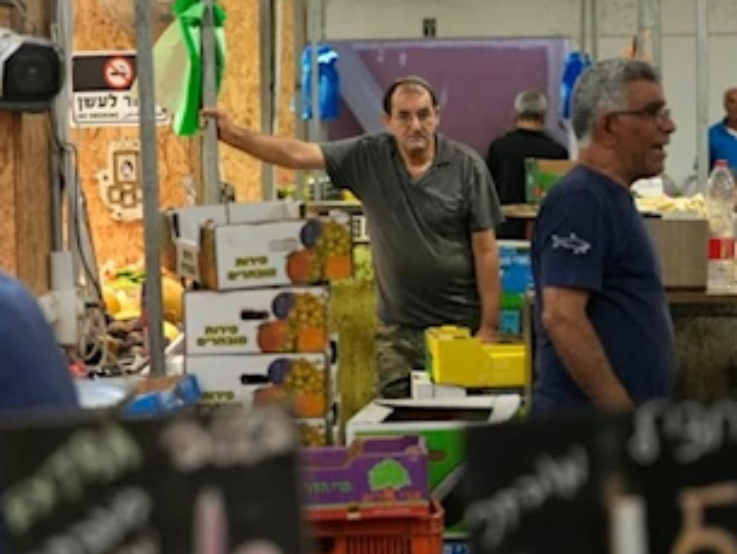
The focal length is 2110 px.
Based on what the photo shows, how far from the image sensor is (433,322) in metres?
8.25

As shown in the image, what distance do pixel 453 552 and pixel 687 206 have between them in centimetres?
509

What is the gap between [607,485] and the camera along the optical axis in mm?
2869

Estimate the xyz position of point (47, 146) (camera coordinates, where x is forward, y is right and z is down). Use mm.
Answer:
(6964, -1060, -430)

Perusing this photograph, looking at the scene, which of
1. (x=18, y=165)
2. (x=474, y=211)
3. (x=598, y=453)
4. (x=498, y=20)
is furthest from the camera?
(x=498, y=20)

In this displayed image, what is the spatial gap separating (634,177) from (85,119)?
5.79 meters

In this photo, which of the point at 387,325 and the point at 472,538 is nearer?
the point at 472,538

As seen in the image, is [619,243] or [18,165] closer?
[619,243]

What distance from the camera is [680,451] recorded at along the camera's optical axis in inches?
115

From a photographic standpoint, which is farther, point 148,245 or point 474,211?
point 474,211

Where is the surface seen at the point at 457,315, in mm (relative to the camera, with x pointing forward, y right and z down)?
(8247, 350, 151)

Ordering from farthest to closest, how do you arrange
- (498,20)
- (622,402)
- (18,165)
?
(498,20), (18,165), (622,402)

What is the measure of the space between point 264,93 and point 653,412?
7.88m

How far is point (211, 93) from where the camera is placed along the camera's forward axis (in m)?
7.72

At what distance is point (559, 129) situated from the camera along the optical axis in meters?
16.2

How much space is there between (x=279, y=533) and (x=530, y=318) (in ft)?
14.1

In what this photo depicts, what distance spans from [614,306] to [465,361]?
6.61 feet

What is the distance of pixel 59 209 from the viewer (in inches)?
276

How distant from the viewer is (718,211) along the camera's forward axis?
10.6 metres

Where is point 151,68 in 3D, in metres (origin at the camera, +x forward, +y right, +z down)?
(6.72, -0.69, -0.66)

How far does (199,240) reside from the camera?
711 cm

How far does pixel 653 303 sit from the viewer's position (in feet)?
18.7

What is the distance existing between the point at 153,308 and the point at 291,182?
482 inches
